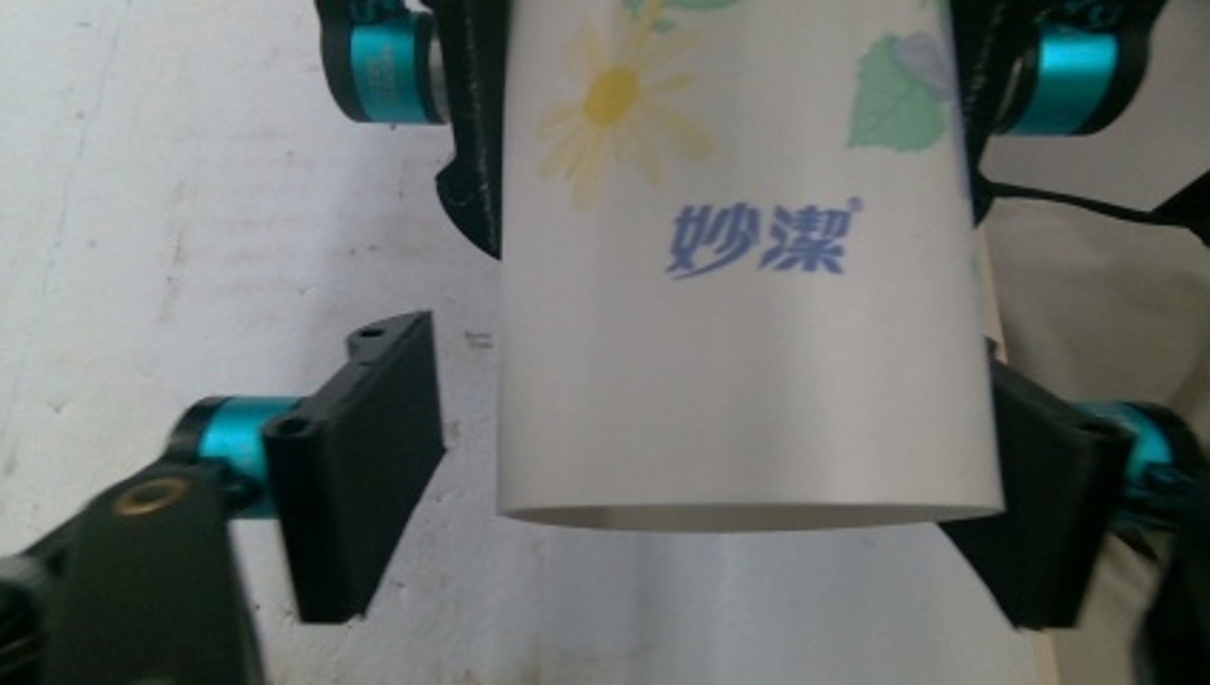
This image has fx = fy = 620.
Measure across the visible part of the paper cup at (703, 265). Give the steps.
Actual span ≈ 4.5 cm
Endpoints: (506, 265), (971, 265)
Span in pixels = 971 - 506 = 465 px
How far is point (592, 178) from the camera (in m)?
0.062
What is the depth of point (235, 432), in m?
0.074
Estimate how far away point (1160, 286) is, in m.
0.372
